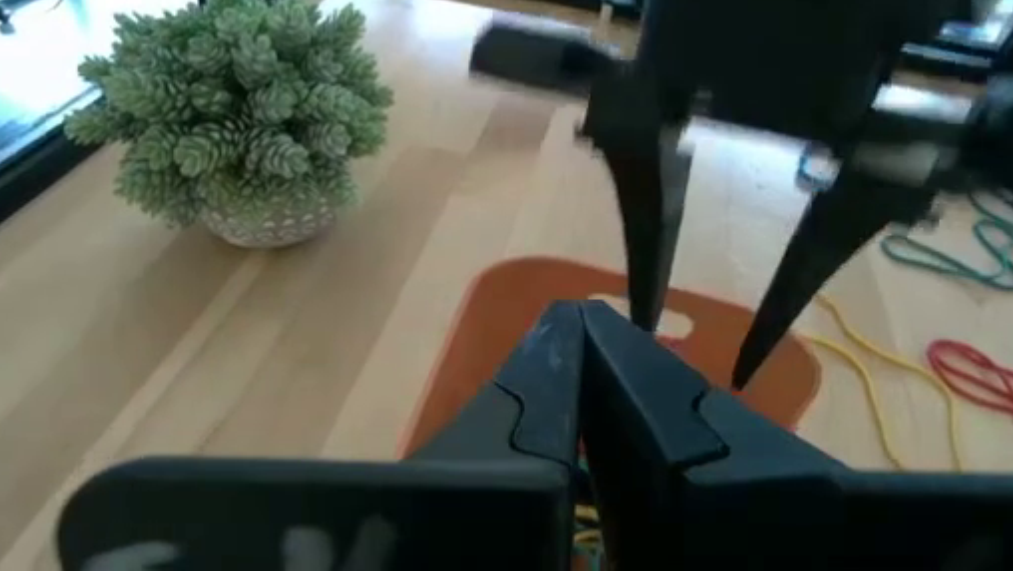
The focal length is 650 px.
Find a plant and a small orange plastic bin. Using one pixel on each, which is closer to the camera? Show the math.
Plant: at (246, 94), depth ≈ 30.7 cm
Small orange plastic bin: at (517, 288), depth ≈ 27.6 cm
Depths: 27.6 < 30.7
Answer: small orange plastic bin
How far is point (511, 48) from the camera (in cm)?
20.5
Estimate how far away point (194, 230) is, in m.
0.388
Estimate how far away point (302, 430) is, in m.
0.295
